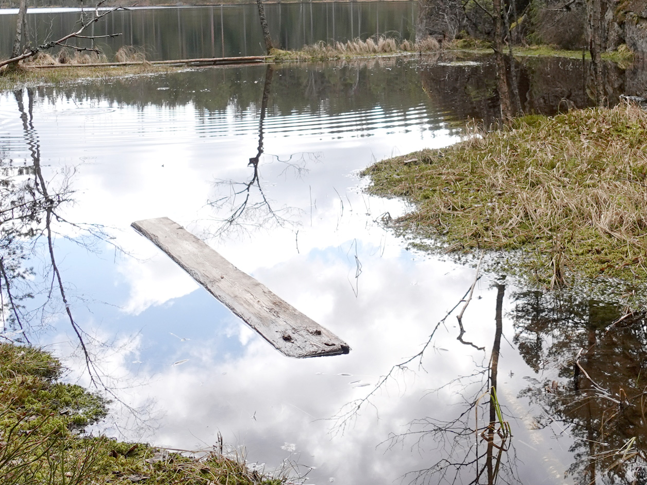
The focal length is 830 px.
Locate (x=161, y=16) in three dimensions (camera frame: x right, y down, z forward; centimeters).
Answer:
(-1179, -1657, 6130)

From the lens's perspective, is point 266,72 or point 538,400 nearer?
point 538,400

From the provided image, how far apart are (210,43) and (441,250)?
33314 millimetres

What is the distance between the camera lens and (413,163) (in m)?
11.3

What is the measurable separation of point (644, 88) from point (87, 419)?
1657cm

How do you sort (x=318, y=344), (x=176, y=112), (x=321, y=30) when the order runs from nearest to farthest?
(x=318, y=344), (x=176, y=112), (x=321, y=30)

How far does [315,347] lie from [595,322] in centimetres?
201

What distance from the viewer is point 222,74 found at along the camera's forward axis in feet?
83.1

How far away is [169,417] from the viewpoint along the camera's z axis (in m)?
5.11

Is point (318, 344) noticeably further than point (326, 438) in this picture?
Yes

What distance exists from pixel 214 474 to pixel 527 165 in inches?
267

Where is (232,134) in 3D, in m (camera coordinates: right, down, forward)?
(-1.59, -1.93, 14.87)

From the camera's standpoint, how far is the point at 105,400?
5382 mm

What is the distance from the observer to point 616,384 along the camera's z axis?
486 cm

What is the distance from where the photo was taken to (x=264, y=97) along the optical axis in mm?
19768

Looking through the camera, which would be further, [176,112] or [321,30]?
[321,30]

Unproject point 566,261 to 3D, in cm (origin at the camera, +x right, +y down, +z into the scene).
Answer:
(210, 16, 702)

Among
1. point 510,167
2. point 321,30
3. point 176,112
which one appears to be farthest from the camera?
point 321,30

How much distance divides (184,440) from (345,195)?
581 cm

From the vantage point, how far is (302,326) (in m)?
6.17

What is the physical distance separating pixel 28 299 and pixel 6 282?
0.56m

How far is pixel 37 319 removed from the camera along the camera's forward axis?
6829 mm

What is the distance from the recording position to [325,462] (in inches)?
178
